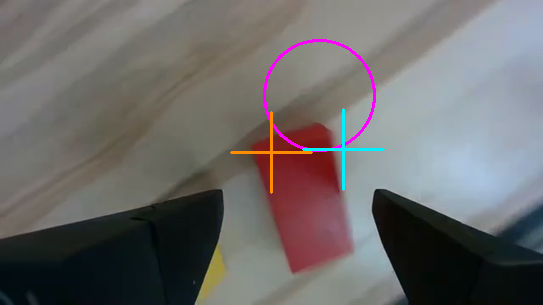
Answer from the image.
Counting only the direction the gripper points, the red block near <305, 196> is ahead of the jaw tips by 0.7 cm.
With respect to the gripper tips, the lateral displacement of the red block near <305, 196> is 0.3 cm to the right.
